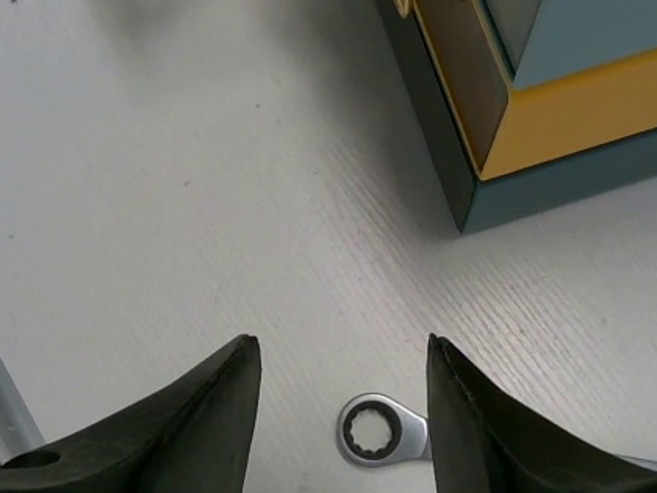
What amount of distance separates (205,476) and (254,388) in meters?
0.05

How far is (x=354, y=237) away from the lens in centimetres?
33.1

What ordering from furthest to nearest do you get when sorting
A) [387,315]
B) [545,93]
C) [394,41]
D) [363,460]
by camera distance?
1. [394,41]
2. [387,315]
3. [363,460]
4. [545,93]

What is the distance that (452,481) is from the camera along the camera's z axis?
10.6cm

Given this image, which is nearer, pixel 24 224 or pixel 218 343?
pixel 218 343

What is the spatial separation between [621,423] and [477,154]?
161 mm

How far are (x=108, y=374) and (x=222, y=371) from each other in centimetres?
23.3

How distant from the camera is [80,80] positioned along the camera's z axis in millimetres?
374

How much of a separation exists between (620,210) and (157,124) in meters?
0.26

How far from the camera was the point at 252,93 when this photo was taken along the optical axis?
0.36 m

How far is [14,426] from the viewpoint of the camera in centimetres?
32.4

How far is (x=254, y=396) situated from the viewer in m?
0.15

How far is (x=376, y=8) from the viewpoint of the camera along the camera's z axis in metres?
0.36

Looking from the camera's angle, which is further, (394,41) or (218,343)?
(394,41)

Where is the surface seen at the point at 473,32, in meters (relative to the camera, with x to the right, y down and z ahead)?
(0.046, -0.068, 0.196)

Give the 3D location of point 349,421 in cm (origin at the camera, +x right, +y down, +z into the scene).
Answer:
(1.1, 8.8, 30.2)

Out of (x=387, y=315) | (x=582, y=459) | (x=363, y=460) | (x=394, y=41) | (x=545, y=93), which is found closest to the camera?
(x=582, y=459)

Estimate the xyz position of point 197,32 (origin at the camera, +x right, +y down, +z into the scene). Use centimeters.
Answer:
(-7.6, -12.6, 37.4)

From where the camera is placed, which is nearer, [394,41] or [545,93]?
[545,93]

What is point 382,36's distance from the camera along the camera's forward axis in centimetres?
36.0

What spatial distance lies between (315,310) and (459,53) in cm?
15.4

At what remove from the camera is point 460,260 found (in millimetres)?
321

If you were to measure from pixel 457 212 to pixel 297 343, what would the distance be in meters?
0.11
